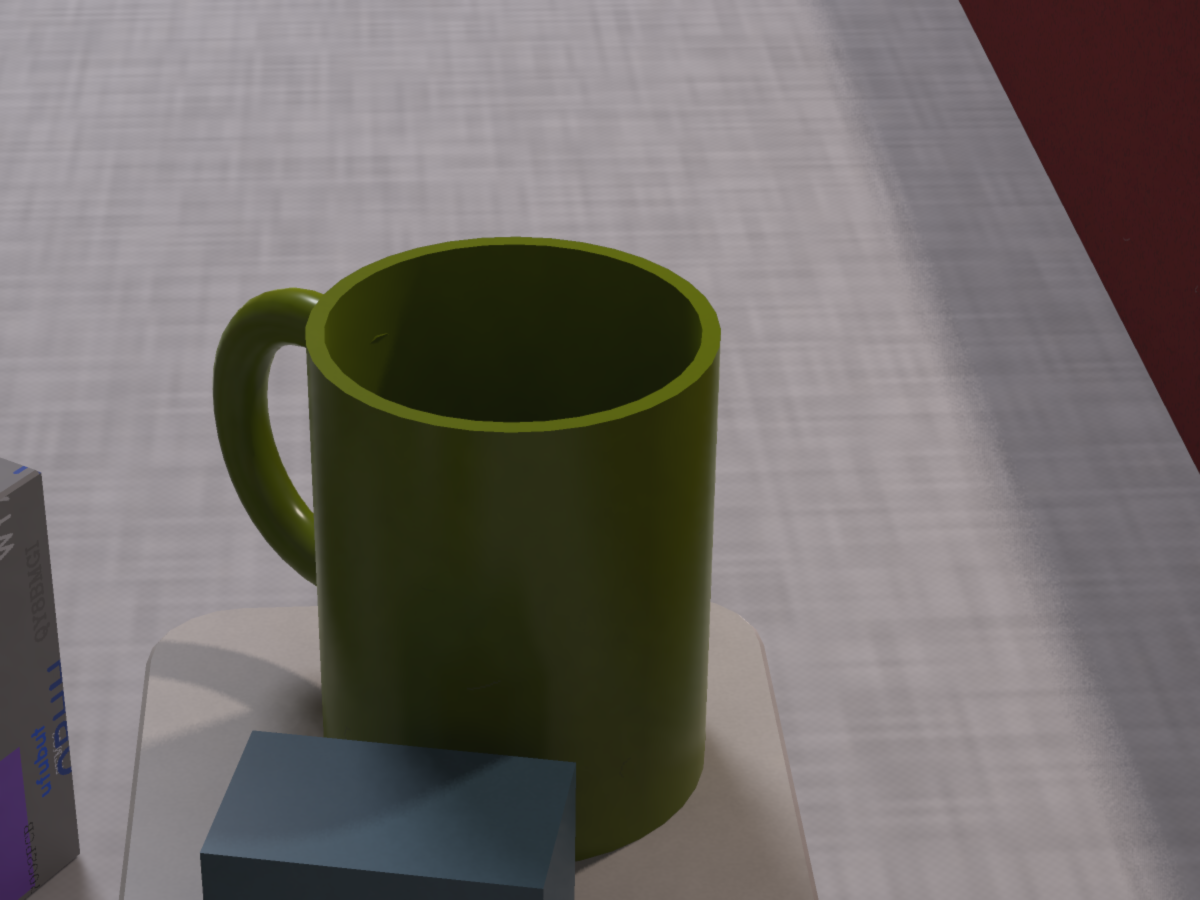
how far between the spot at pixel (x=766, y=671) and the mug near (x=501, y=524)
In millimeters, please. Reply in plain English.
I'd say 100 millimetres.
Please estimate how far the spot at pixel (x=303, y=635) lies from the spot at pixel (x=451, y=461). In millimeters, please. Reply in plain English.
~107 millimetres
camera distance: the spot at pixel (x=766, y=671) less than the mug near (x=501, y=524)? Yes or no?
No.
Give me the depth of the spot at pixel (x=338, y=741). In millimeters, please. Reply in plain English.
Roughly 446 millimetres.
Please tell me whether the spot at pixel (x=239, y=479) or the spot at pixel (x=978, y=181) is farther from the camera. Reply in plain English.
The spot at pixel (x=978, y=181) is the farther one.
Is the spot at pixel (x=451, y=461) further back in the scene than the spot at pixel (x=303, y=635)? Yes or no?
No.
